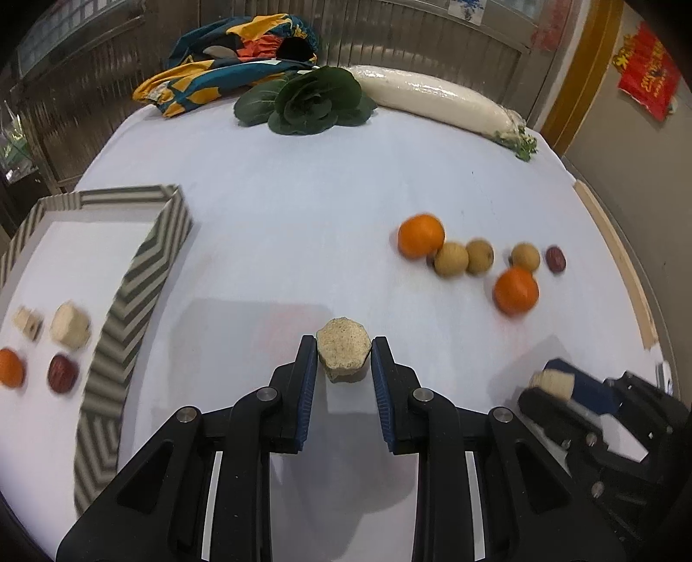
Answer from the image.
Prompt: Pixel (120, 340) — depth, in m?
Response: 0.10m.

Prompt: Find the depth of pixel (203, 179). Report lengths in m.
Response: 0.20m.

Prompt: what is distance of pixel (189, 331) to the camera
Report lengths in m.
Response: 0.13m.

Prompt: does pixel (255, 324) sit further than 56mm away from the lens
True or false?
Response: True.

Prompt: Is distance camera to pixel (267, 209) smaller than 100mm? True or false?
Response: False.

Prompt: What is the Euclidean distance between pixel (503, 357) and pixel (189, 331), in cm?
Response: 19cm.

